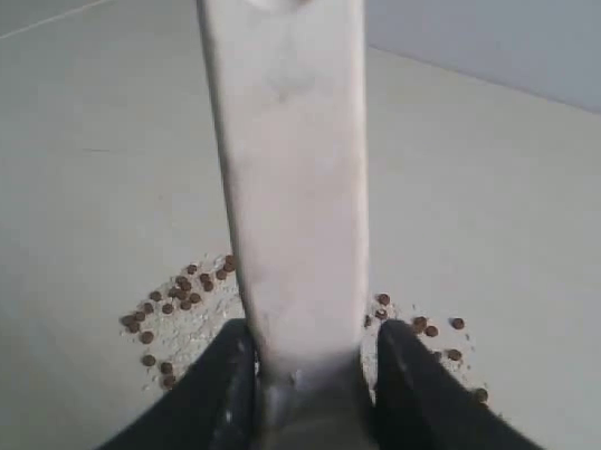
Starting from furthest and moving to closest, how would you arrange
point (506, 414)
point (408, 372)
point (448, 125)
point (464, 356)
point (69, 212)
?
1. point (448, 125)
2. point (69, 212)
3. point (464, 356)
4. point (506, 414)
5. point (408, 372)

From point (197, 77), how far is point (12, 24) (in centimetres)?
35.2

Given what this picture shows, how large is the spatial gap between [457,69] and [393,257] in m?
0.310

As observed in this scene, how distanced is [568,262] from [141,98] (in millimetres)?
473

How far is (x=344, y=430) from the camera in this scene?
77 millimetres

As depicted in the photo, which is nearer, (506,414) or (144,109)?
(506,414)

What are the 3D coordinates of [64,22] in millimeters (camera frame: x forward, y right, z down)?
(808, -343, -295)

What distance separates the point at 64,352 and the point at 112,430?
7.4 cm

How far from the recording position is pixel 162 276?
42.7 cm

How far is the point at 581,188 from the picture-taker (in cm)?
47.4

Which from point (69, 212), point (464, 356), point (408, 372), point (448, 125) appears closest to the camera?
point (408, 372)

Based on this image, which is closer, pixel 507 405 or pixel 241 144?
pixel 241 144

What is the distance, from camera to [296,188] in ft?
0.290

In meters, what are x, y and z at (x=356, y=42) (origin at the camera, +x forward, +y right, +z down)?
(0.080, 0.008, -0.027)

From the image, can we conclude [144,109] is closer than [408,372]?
No

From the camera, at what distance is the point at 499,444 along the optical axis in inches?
2.61

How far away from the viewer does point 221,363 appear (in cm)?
8.9

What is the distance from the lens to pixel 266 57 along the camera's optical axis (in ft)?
0.263

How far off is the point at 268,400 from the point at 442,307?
0.323m

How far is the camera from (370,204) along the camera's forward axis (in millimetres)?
474

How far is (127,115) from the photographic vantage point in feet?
1.987

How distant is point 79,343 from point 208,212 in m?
0.149

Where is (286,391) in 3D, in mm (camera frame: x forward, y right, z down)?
(88, -2, 26)
